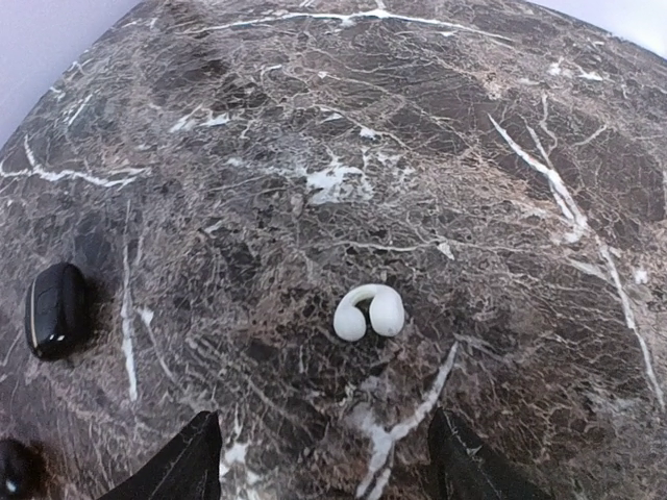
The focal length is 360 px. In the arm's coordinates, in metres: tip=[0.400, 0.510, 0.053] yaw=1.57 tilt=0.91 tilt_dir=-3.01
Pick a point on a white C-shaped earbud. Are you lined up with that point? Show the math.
White C-shaped earbud: at (386, 311)
Going straight down, the gripper lands at: (340, 427)
Offset right in the picture ≈ 0.020 m
Offset up in the picture ≈ 0.042 m
Picture right, in the arm's axes = (cos(yaw), sin(yaw)) = (cos(1.57), sin(1.57)) = (0.001, 1.000)
Picture up, in the arm's axes = (-sin(yaw), cos(yaw)) = (-1.000, 0.001)
Move = offset right * picture right + offset up * picture up = 0.020 * (0.001, 1.000) + 0.042 * (-1.000, 0.001) = (-0.042, 0.020) m
New position = tip + move = (0.400, 0.510) + (-0.042, 0.020) = (0.358, 0.530) m
Distance to move = sqrt((-0.042)^2 + 0.020^2) = 0.047 m
Lined up (within 0.02 m)? 0.047 >= 0.02, so no
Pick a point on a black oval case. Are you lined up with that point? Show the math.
Black oval case: at (56, 320)
Going straight down, the gripper lands at: (340, 427)
Offset right in the picture ≈ -0.141 m
Offset up in the picture ≈ 0.038 m
Picture right, in the arm's axes = (cos(yaw), sin(yaw)) = (cos(1.57), sin(1.57)) = (0.001, 1.000)
Picture up, in the arm's axes = (-sin(yaw), cos(yaw)) = (-1.000, 0.001)
Move = offset right * picture right + offset up * picture up = -0.141 * (0.001, 1.000) + 0.038 * (-1.000, 0.001) = (-0.038, -0.141) m
New position = tip + move = (0.400, 0.510) + (-0.038, -0.141) = (0.362, 0.369) m
Distance to move = sqrt((-0.038)^2 + (-0.141)^2) = 0.146 m
Lined up (within 0.02 m)? 0.146 >= 0.02, so no
